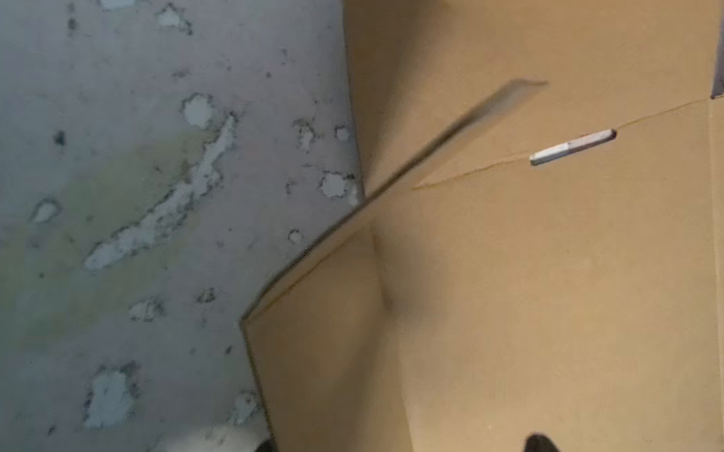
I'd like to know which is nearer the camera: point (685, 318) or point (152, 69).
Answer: point (152, 69)
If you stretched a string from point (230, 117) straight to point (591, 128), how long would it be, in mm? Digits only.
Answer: 112
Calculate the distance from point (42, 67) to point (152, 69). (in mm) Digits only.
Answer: 18
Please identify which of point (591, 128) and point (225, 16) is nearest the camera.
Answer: point (225, 16)
